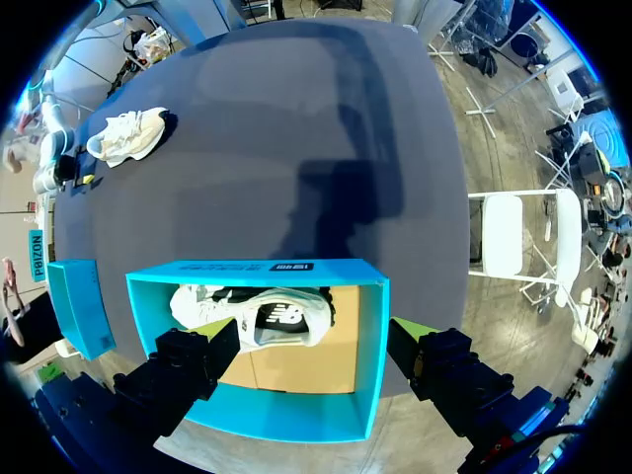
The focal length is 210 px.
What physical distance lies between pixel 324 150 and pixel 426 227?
0.229 m

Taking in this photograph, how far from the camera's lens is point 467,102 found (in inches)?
40.32

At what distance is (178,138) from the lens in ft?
1.139

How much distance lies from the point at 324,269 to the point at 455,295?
0.979ft

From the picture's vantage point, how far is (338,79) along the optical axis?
1.080 feet

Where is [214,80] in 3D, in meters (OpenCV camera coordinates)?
(-0.232, -0.376, 0.336)

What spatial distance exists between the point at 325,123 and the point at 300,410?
0.549 metres

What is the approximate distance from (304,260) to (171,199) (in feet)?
1.003

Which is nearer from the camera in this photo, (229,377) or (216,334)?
(216,334)

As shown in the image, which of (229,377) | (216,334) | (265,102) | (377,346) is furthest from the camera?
(229,377)

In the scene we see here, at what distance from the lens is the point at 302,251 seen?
0.351 meters

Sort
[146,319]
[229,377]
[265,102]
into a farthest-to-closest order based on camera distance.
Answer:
[229,377] → [265,102] → [146,319]

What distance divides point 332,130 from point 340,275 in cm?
25.9

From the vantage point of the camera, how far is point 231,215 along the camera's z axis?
351 mm

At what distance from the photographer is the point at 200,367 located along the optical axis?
0.205 feet

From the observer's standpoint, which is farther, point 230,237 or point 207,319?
point 230,237

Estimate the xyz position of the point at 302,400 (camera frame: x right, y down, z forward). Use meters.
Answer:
(-0.025, 0.330, 0.342)

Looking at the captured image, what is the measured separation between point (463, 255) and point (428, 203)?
0.133m

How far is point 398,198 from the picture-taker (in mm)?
341

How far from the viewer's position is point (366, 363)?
279 millimetres

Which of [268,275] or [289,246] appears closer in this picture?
[268,275]

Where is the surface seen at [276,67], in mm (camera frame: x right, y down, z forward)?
(-81, -378, 330)

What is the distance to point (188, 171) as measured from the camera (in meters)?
0.350
